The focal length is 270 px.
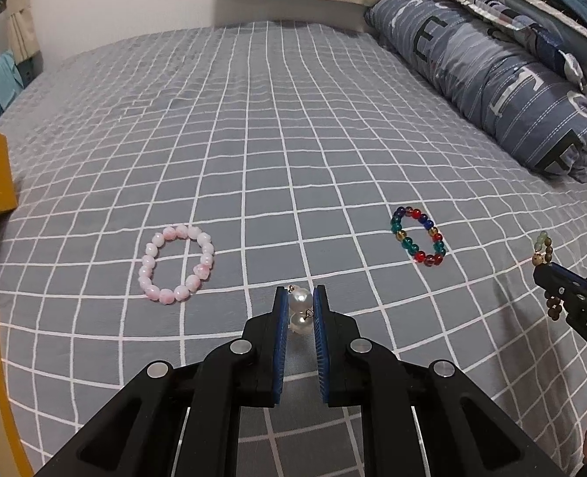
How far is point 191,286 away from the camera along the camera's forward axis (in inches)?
7.45

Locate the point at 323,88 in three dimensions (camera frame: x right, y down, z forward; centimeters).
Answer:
(6.3, -32.4, 51.3)

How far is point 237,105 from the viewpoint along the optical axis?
0.426 metres

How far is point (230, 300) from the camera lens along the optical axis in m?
0.193

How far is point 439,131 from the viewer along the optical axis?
433mm

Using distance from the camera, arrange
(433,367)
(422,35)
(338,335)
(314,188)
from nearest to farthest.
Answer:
(433,367), (338,335), (314,188), (422,35)

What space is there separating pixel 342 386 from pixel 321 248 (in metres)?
0.172

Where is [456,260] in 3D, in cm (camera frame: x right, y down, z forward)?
(16.1, 2.3, 23.2)

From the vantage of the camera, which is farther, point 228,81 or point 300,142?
point 228,81

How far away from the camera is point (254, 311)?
0.189m

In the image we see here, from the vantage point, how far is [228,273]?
8.21 inches

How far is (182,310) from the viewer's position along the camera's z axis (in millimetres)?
183

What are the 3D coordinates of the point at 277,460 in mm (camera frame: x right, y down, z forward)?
(-11, 139, 125)

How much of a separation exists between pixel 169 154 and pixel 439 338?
1.197ft

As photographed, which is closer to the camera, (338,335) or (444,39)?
(338,335)

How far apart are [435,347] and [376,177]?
0.679 ft

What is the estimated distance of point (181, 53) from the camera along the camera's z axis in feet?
2.032

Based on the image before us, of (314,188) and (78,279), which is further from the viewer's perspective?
(314,188)

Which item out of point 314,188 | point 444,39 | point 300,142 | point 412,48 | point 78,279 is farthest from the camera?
point 412,48

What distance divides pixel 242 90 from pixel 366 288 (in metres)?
0.457

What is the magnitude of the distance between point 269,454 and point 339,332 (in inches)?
4.60

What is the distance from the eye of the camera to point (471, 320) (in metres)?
0.193

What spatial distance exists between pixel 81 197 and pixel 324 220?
29.2cm
